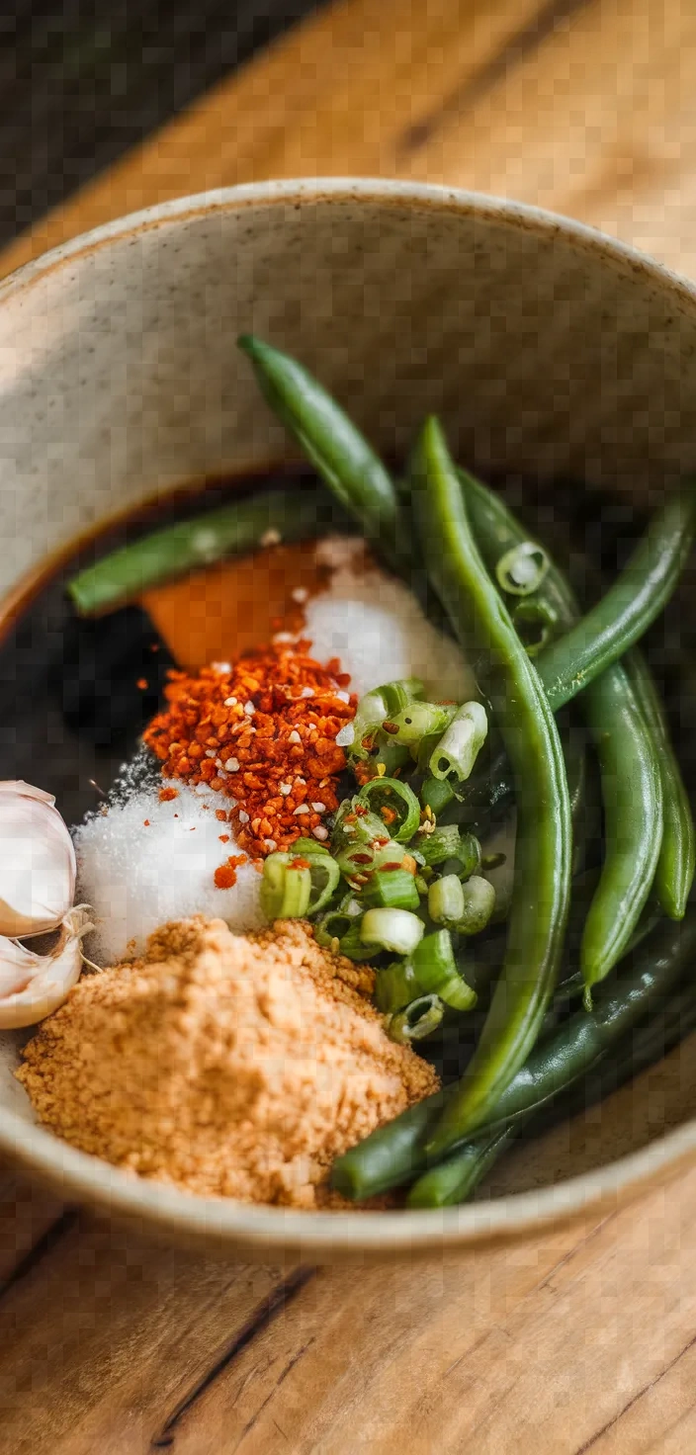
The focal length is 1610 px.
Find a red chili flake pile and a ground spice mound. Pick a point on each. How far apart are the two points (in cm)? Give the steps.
Red chili flake pile: pixel (261, 739), depth: about 23.6 cm
Ground spice mound: pixel (224, 1064), depth: about 20.0 cm
Offset across the image: about 4.0 cm
Depth offset = 23.6 - 20.0 = 3.6 cm
Total distance = sqrt(offset across the image^2 + depth offset^2) = sqrt(4.0^2 + 3.6^2) = 5.4 cm
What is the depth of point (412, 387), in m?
0.277
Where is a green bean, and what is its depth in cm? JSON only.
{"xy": [533, 786], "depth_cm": 22.9}
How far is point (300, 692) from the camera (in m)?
0.244
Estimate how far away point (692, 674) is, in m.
0.260
